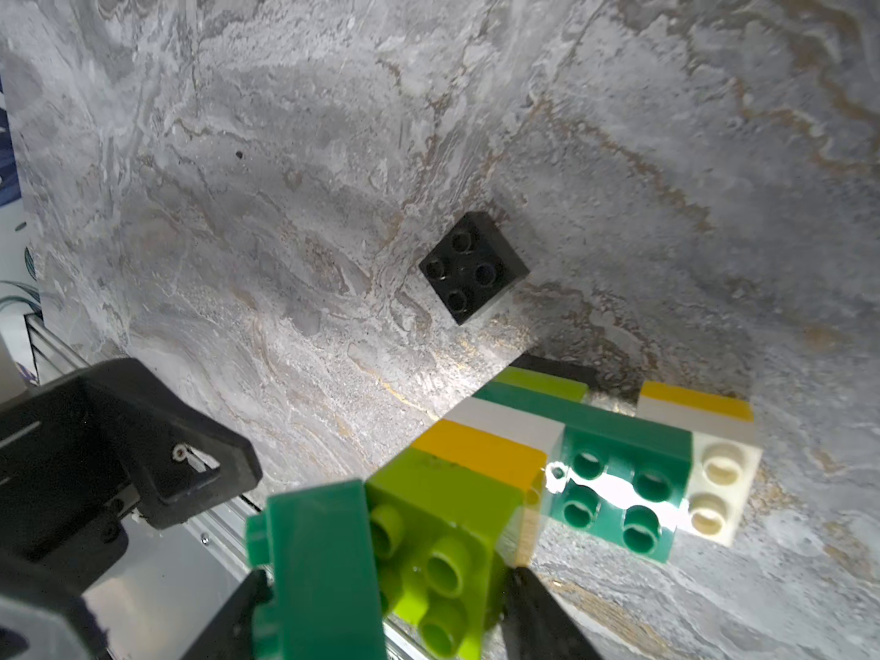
Q1. If a box is put right beside the loose black lego brick at <472, 266> on its left-hand side in the picture, is it horizontally closer to the long dark green brick at <319, 585> than the loose black lego brick at <472, 266> is?
A. no
B. yes
A1. B

Q2. Taking image rows numbered from the top, is the row of the long dark green brick at <319, 585> minus the row of the loose black lego brick at <472, 266> positive or negative?
A. positive
B. negative
A2. A

Q3. Were this image turned on its side clockwise, would the long dark green brick at <319, 585> be shown above or below the loose black lego brick at <472, 266>?
A. above
B. below
A3. A

